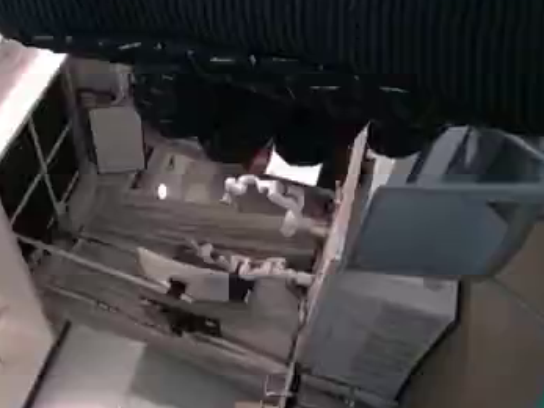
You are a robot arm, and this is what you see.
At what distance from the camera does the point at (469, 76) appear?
0.06 m
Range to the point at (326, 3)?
0.07 m
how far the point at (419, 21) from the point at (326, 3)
0.01 m
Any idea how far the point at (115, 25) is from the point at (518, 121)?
0.05 m
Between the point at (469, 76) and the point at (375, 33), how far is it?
0.01 m
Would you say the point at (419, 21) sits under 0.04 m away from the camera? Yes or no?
No
